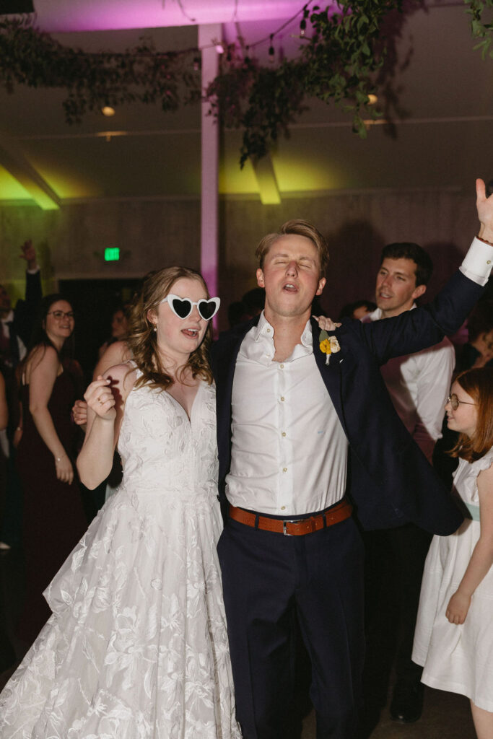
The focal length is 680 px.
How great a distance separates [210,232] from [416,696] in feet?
10.1

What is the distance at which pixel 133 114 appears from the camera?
21.3 feet

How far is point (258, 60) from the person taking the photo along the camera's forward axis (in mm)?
5238

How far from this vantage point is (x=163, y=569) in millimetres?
2109

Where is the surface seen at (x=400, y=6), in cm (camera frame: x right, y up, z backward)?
(70, 164, -307)

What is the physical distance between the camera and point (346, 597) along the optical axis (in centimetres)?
213

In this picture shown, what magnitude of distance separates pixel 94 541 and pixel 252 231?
6.67m

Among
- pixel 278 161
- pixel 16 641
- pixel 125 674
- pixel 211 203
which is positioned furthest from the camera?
pixel 278 161

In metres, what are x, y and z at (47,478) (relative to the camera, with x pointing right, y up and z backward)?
(-1.06, -0.58, -3.59)

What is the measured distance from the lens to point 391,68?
5.68 m

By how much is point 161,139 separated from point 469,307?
5.63 m

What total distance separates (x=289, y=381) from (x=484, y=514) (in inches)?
32.2

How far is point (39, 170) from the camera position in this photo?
806cm

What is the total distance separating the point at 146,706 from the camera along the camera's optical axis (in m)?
1.98

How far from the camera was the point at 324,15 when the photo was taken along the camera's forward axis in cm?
292

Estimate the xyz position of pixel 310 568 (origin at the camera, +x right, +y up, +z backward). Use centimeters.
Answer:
(20, -61, -208)

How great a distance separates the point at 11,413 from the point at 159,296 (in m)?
2.27

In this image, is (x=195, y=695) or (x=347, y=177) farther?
(x=347, y=177)

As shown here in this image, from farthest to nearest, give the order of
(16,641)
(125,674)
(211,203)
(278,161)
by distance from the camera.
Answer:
(278,161) → (211,203) → (16,641) → (125,674)

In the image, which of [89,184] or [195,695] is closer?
[195,695]

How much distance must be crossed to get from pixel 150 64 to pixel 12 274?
4389 mm

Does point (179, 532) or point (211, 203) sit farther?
point (211, 203)

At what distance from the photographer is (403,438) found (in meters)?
2.11
